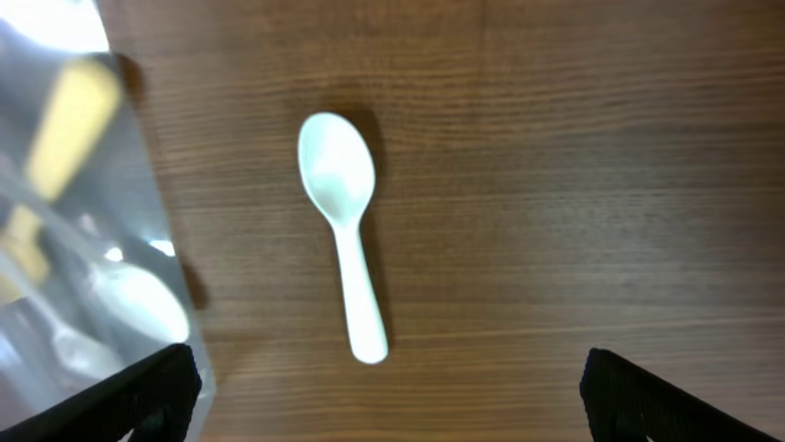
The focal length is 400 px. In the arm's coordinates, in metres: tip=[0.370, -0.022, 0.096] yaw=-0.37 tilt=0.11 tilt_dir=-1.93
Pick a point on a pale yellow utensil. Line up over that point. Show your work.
Pale yellow utensil: pixel (86, 96)
Going straight down, the gripper lands at: (390, 175)
Error right in the picture ≈ -0.123 m
Error up in the picture ≈ 0.039 m
Picture right, in the arm's axes = (cos(yaw), sin(yaw)) = (cos(-0.37), sin(-0.37)) = (0.932, -0.362)
Picture up, in the arm's axes = (-sin(yaw), cos(yaw)) = (0.362, 0.932)
Move = error right × picture right + error up × picture up = -0.123 × (0.932, -0.362) + 0.039 × (0.362, 0.932) = (-0.101, 0.081) m
Goal = tip + move = (0.370, -0.022) + (-0.101, 0.081) = (0.269, 0.059) m
Distance to move = √((-0.101)² + 0.081²) = 0.129 m
Lined up already (within 0.02 m)? 0.129 ≥ 0.02, so no
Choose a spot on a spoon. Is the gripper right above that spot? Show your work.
Spoon: pixel (336, 163)
Going straight down, the gripper lands at: (390, 175)
Error right in the picture ≈ -0.023 m
Error up in the picture ≈ 0.010 m
Picture right, in the arm's axes = (cos(yaw), sin(yaw)) = (cos(-0.37), sin(-0.37)) = (0.932, -0.362)
Picture up, in the arm's axes = (-sin(yaw), cos(yaw)) = (0.362, 0.932)
Move = error right × picture right + error up × picture up = -0.023 × (0.932, -0.362) + 0.010 × (0.362, 0.932) = (-0.018, 0.018) m
Goal = tip + move = (0.370, -0.022) + (-0.018, 0.018) = (0.352, -0.004) m
Distance to move = √((-0.018)² + 0.018²) = 0.025 m
Lined up (within 0.02 m)? 0.025 ≥ 0.02, so no
